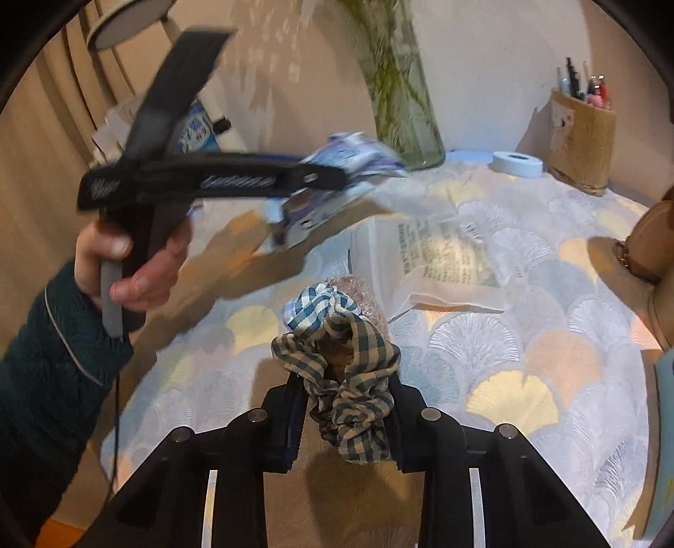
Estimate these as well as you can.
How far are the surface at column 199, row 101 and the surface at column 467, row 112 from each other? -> 49.2 centimetres
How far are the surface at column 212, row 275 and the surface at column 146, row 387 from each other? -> 14.2 centimetres
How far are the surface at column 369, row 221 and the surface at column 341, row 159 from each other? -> 5.4 centimetres
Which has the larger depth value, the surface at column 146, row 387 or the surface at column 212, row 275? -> the surface at column 212, row 275
